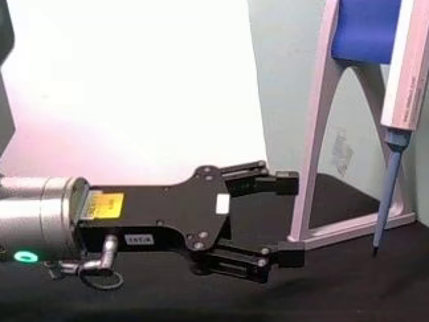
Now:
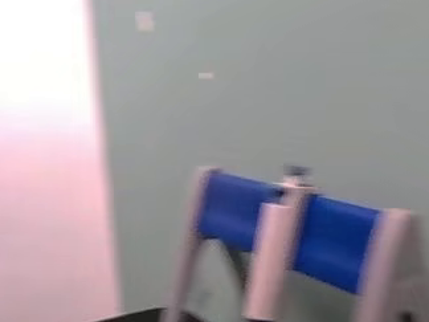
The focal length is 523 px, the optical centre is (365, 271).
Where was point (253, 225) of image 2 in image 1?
[392, 28]
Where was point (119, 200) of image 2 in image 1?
[264, 71]
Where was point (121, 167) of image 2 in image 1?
[264, 33]
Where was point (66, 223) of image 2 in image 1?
[217, 97]
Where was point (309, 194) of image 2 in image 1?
out of view
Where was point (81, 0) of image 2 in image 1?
out of view
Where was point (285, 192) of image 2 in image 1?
out of view
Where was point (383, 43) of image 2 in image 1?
out of view
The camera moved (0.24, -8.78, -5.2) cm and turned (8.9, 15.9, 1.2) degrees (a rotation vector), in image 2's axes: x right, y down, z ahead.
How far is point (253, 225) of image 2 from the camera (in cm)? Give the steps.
In image 1: (392, 28)
Lens distortion: small
With the camera's turn undone = (392, 28) rotated by (-8.9, -15.9, -1.2) degrees = (243, 118)
Parallax in y = 118 - 225 = -107 px
Pixels from centre = 118 - 271 = -153 px
Depth = (focal length * move down - pixels from centre * move ahead) / parallax = (523 * (-8.78) - (-153) * (-5.2)) / (-107) = (-4591.94 - 795.6) / (-107) = -5387.54 / (-107) = 50.4 cm
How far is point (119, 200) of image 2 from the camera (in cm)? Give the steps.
In image 1: (264, 71)
Lens distortion: small
With the camera's turn undone = (264, 71) rotated by (-8.9, -15.9, -1.2) degrees = (106, 149)
Parallax in y = 149 - 200 = -51 px
Pixels from centre = 149 - 271 = -122 px
Depth = (focal length * move down - pixels from centre * move ahead) / parallax = (523 * (-8.78) - (-122) * (-5.2)) / (-51) = (-4591.94 - 634.4) / (-51) = -5226.34 / (-51) = 102.5 cm
